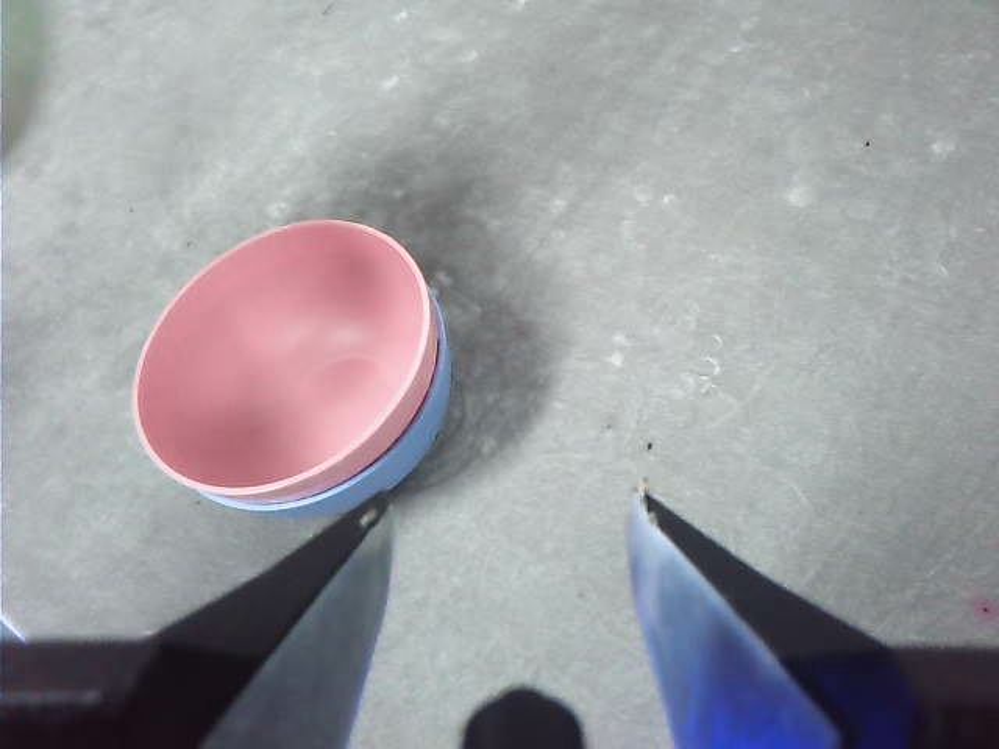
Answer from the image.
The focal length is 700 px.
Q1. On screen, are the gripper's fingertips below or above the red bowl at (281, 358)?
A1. below

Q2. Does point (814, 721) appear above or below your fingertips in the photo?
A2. below

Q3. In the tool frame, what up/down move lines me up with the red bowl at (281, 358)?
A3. 68 mm down

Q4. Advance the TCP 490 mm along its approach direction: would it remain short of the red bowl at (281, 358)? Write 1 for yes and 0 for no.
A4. 0

